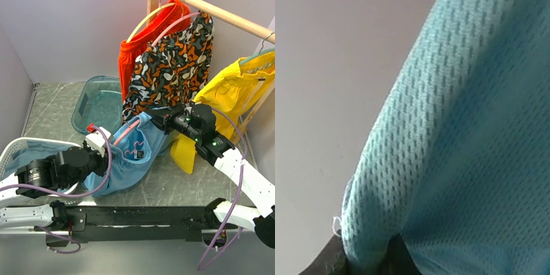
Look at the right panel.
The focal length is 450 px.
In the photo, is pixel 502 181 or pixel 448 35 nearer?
pixel 448 35

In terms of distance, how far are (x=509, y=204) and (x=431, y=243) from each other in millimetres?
30

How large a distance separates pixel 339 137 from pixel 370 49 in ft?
0.52

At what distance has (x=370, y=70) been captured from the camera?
0.77 metres

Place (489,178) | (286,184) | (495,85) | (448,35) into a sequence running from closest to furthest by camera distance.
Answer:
1. (448,35)
2. (495,85)
3. (489,178)
4. (286,184)

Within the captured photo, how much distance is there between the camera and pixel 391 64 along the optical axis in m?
0.77

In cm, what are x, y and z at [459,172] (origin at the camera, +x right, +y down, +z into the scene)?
(1.4, 1.1, 13.8)

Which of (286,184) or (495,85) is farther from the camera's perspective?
(286,184)

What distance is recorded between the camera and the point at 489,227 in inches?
6.05

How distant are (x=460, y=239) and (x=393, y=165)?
0.06 m

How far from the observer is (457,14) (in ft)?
0.33

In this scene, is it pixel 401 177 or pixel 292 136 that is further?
pixel 292 136

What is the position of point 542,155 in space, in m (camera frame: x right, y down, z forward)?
(0.042, 0.006, 0.145)

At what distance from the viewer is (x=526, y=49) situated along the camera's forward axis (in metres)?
0.12

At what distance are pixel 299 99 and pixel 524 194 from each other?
65.2 centimetres

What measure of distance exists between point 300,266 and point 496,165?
68.1cm

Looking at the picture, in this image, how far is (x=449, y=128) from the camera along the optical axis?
4.86 inches

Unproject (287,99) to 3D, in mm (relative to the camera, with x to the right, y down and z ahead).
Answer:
(-211, -65, 752)

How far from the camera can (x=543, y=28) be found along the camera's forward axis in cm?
11.8

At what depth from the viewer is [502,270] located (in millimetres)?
162

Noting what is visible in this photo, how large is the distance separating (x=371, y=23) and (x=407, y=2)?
0.07 m

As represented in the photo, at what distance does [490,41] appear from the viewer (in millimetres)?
106

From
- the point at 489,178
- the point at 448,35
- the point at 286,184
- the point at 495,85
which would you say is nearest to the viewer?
the point at 448,35
